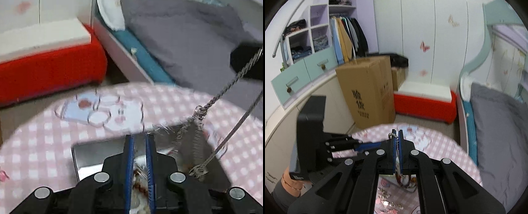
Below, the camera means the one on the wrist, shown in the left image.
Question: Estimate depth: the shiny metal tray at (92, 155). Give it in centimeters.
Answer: 20.1 cm

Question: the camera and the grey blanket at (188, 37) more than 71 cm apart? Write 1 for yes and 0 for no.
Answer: 1

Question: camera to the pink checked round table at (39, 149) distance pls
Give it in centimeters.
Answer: 22.9 cm

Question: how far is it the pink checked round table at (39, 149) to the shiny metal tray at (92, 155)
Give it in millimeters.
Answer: 84 mm

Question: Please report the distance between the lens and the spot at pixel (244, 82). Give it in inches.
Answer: 30.8 in

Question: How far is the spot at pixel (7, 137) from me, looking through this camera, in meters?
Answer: 0.938 m

